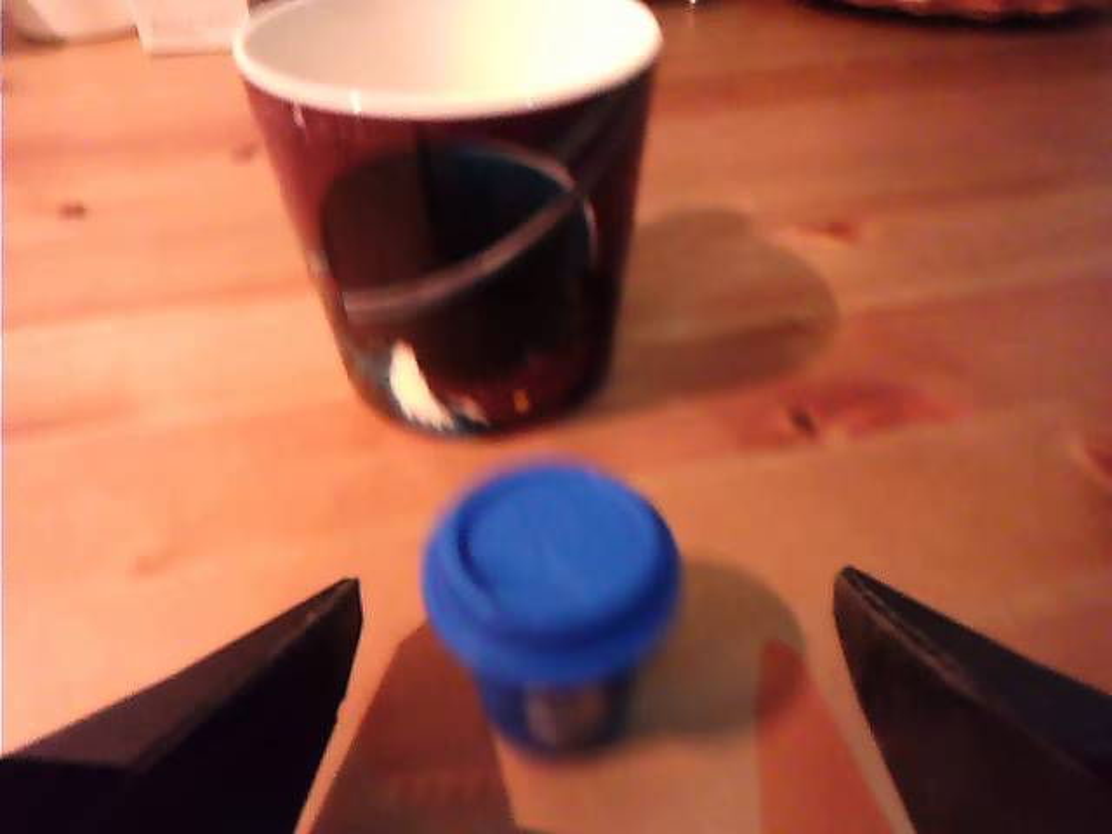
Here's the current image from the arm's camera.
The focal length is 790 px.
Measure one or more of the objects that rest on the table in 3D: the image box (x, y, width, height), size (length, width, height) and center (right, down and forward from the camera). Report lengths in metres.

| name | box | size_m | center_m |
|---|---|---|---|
| blue bottle | [422, 464, 257, 288] | [0.033, 0.031, 0.044] | [0.000, 0.034, 0.120] |

